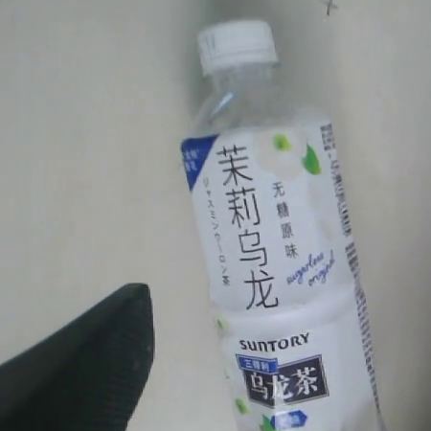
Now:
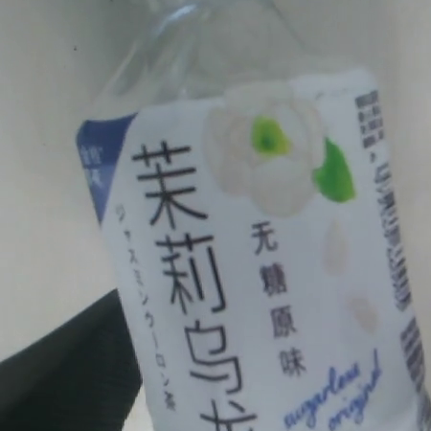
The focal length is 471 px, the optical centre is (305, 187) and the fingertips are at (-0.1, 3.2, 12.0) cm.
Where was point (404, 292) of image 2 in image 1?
[347, 227]
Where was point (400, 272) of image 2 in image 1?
[345, 216]
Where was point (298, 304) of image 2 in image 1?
[294, 222]
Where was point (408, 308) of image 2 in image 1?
[349, 236]
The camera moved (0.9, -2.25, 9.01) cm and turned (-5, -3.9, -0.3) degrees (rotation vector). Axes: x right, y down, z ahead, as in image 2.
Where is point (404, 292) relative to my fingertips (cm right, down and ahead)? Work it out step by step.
Same point in image 1: (347, 227)
Lens distortion: small
Corrected for the turn = (347, 227) rotated by (5, 3.9, 0.3) degrees = (379, 186)
Parallax in y = 186 - 292 = -106 px
Pixels from centre = 186 - 187 = -1 px
Depth = (focal length * move down - pixels from centre * move ahead) / parallax = (471 * (-2.25) - (-1) * 9.01) / (-106) = (-1059.75 - (-9.01)) / (-106) = -1050.74 / (-106) = 9.9 cm
Right of the camera = (x - centre x) * depth / focal length = (404 - 305) * 9.9 / 471 = 2.1 cm
Down from the camera = (y - centre y) * depth / focal length = (292 - 187) * 9.9 / 471 = 2.2 cm
From the fingertips = (right, down, depth) - fingertips = (2.1, 2.2, 9.9) - (-0.1, 3.2, 12.0) = (2.2, -1.0, -2.1) cm
Would the fingertips close on that exact spot? maybe
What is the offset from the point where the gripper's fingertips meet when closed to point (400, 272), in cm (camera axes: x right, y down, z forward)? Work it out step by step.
Same point in image 1: (345, 216)
Lens distortion: small
Corrected for the turn = (345, 216) rotated by (5, 3.9, 0.3) degrees = (377, 175)
Parallax in y = 175 - 272 = -97 px
Pixels from centre = 175 - 187 = -12 px
Depth = (focal length * move down - pixels from centre * move ahead) / parallax = (471 * (-2.25) - (-12) * 9.01) / (-97) = (-1059.75 - (-108.12)) / (-97) = -951.63 / (-97) = 9.8 cm
Right of the camera = (x - centre x) * depth / focal length = (400 - 305) * 9.8 / 471 = 2.0 cm
Down from the camera = (y - centre y) * depth / focal length = (272 - 187) * 9.8 / 471 = 1.8 cm
From the fingertips = (right, down, depth) - fingertips = (2.0, 1.8, 9.8) - (-0.1, 3.2, 12.0) = (2.1, -1.4, -2.2) cm
Would the fingertips close on that exact spot? no
